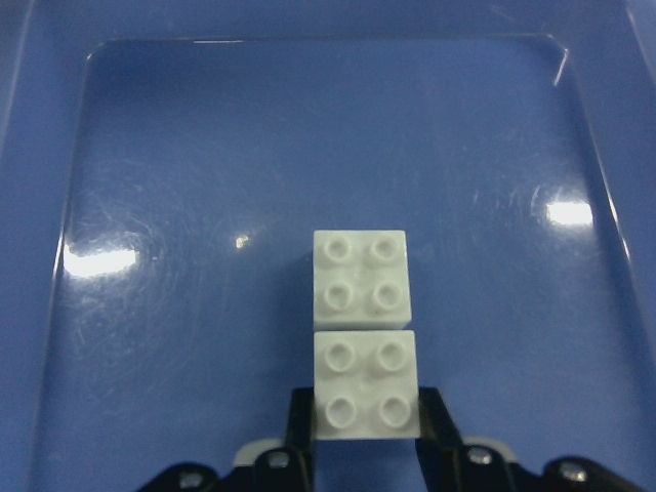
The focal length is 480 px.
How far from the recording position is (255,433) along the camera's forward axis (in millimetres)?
158

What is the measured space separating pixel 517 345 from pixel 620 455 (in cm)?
4.8

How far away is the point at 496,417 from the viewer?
0.537ft

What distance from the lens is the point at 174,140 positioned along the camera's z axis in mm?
193

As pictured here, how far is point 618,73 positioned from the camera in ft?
0.634

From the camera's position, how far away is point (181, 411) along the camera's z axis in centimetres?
15.9

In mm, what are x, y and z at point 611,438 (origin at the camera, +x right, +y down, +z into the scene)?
(97, 66, 163)

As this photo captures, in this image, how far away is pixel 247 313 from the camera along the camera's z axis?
17.2cm

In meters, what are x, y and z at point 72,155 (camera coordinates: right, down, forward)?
(-0.101, -0.036, 0.187)

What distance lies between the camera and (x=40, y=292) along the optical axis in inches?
6.56

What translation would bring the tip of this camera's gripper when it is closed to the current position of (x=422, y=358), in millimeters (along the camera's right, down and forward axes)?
(21, -18, 9)

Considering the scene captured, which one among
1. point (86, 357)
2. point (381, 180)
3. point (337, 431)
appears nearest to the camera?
point (337, 431)

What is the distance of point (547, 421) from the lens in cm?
16.4

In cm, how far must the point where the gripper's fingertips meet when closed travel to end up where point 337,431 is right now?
2.1

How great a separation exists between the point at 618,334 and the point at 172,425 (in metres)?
0.162

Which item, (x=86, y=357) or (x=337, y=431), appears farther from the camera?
(x=86, y=357)

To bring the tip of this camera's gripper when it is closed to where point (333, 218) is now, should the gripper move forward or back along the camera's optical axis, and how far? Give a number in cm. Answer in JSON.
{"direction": "forward", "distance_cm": 2.5}

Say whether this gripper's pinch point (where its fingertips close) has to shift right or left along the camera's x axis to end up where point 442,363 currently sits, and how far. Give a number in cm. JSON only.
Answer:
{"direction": "right", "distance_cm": 2.8}

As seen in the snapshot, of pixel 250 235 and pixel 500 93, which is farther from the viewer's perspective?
pixel 500 93

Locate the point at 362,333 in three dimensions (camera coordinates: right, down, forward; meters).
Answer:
(0.010, 0.027, 0.152)

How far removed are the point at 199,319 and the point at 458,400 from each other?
0.095 meters

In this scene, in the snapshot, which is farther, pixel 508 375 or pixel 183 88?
pixel 183 88

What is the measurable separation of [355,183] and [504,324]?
78mm

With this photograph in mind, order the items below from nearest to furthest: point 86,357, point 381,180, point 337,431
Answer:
1. point 337,431
2. point 86,357
3. point 381,180

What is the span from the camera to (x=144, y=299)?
17.1cm

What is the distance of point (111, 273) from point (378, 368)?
102 mm

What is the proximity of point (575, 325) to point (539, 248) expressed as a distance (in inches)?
1.24
